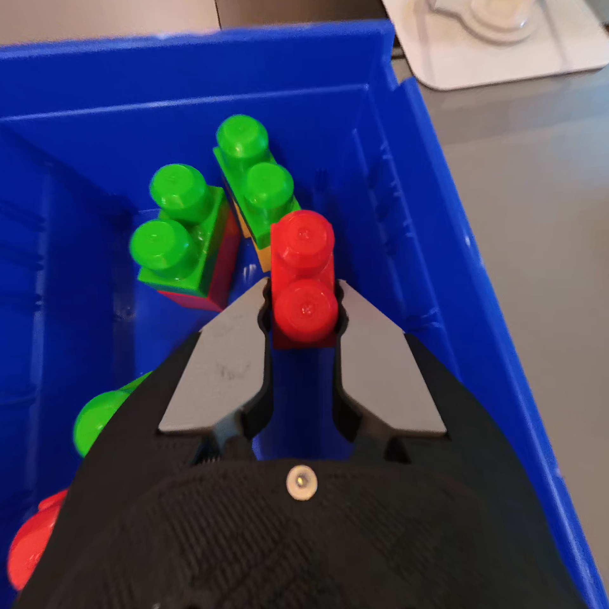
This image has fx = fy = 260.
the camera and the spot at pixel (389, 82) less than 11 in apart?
yes

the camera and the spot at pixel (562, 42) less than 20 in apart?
yes

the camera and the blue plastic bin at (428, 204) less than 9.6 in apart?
yes

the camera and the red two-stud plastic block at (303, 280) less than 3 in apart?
no

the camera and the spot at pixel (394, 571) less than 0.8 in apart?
no

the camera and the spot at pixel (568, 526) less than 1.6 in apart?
no

